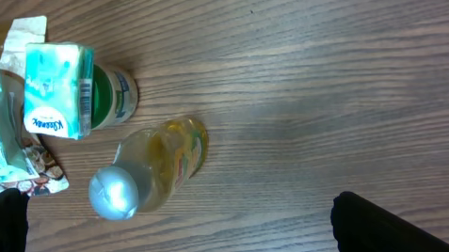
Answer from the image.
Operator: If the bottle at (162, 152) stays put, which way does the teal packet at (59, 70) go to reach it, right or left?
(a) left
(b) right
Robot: (b)
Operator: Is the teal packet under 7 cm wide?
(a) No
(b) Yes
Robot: (b)
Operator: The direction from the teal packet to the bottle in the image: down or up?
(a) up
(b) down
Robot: (b)
